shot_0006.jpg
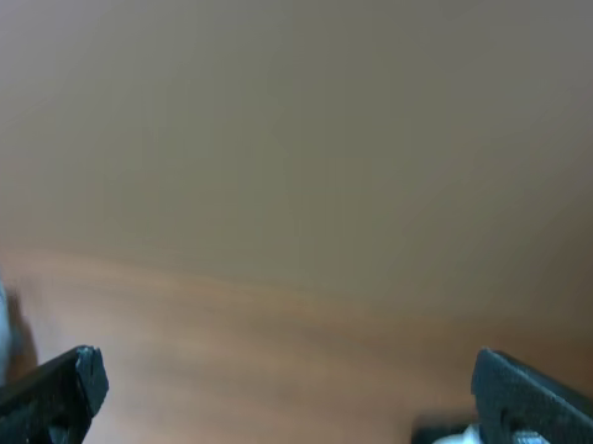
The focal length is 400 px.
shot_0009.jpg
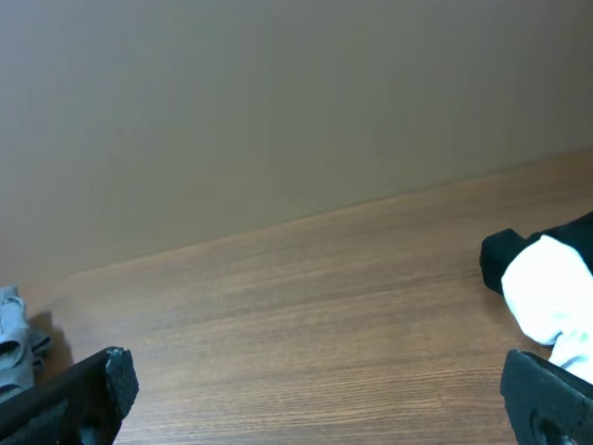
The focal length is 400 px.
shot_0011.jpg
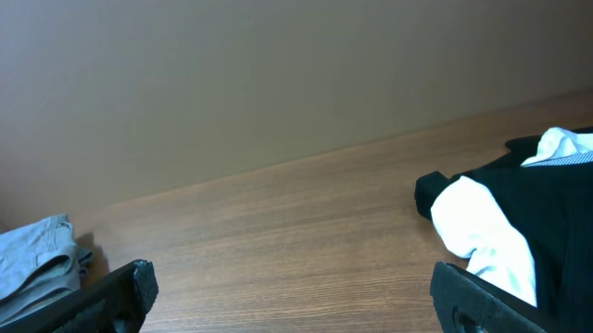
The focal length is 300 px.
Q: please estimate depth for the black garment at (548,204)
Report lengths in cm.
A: 30.8cm.
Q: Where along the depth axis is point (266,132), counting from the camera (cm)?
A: 62.4cm.
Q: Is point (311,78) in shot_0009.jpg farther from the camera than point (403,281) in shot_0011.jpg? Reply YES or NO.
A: YES.
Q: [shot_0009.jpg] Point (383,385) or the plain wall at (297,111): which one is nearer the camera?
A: Point (383,385).
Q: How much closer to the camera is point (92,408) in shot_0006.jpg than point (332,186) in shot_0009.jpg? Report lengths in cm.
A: 52.8cm.
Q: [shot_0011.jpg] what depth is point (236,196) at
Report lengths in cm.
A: 58.2cm.
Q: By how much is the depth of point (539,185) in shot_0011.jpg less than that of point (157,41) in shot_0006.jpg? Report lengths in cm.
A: 21.8cm.
